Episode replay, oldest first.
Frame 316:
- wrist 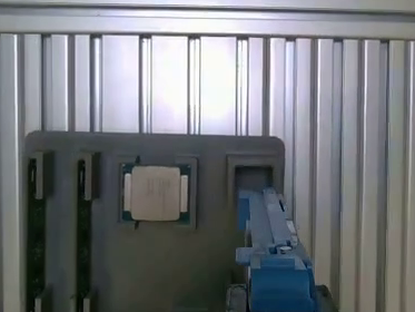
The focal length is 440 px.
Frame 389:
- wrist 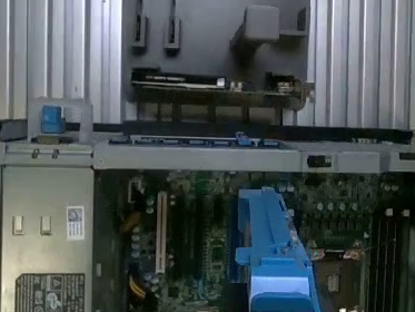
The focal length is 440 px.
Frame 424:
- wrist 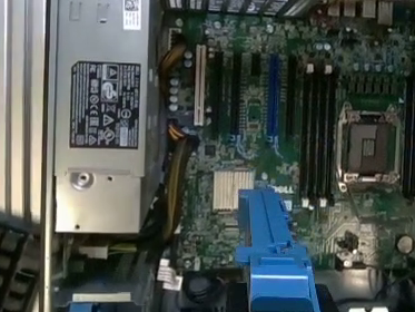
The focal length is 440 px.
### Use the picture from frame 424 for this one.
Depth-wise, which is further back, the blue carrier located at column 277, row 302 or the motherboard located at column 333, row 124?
the motherboard

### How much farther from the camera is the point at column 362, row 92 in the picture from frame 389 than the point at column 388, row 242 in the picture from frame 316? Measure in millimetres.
144 mm

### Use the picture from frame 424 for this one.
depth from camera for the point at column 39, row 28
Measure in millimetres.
486 mm

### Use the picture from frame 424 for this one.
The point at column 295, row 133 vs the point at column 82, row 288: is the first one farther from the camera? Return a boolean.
true

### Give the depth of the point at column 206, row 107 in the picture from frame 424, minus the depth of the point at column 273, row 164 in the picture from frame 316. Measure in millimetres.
132 mm

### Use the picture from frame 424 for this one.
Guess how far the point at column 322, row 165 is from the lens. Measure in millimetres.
494 mm

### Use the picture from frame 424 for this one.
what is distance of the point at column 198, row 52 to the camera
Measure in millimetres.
464 mm

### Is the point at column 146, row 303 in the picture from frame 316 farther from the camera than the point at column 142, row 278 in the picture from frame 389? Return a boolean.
false

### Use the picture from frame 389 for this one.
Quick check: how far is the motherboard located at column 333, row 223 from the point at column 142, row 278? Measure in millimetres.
220 mm

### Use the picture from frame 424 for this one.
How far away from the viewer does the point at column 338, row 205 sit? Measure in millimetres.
502 mm

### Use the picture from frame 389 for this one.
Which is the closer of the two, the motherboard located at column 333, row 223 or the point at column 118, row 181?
the point at column 118, row 181

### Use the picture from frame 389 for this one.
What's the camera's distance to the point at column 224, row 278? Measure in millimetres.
500 mm

